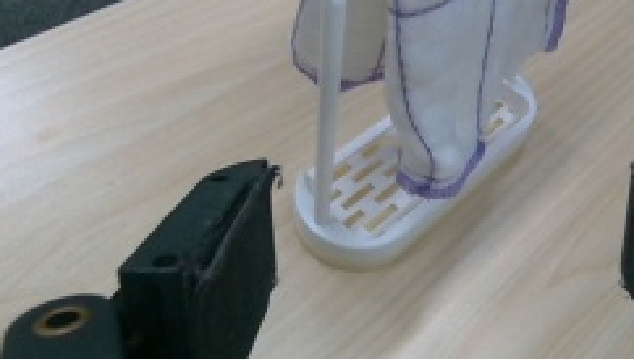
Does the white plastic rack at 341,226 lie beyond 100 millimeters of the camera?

yes

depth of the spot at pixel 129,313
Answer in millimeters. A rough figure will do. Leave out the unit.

70

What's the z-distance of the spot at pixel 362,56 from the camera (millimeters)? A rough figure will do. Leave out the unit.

230

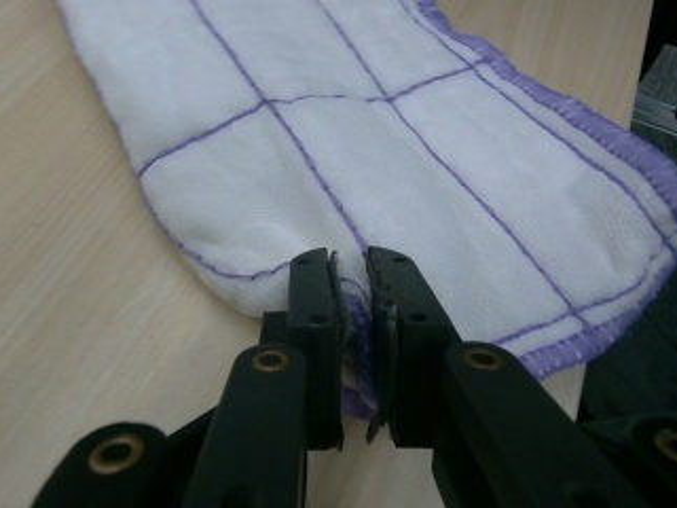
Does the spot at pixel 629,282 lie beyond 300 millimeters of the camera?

no

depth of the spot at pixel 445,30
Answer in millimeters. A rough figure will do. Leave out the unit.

187

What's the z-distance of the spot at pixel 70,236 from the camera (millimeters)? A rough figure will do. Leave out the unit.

125

